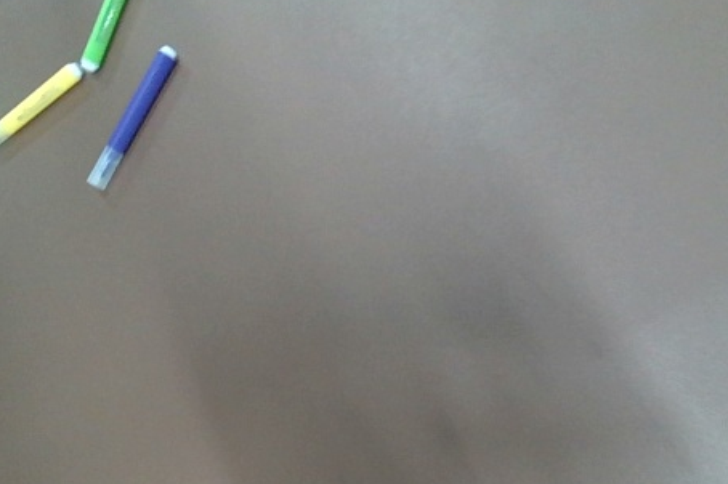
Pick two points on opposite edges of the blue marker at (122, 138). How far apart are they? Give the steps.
True size ~ 13.3 cm
Edges: (95, 187), (172, 48)
Size in the image = sqrt((172 - 95)**2 + (187 - 48)**2) = 159 px
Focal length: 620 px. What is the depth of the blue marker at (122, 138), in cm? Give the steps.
Depth = focal length * true size / size in the image = 620 * 13.3 / 159 = 51.9 cm
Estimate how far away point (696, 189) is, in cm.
35.4
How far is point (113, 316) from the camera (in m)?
0.499
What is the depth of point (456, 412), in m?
0.383
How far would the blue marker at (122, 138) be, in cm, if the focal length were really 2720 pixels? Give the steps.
Depth = focal length * true size / size in the image = 2720 * 13.3 / 159 = 227.5 cm
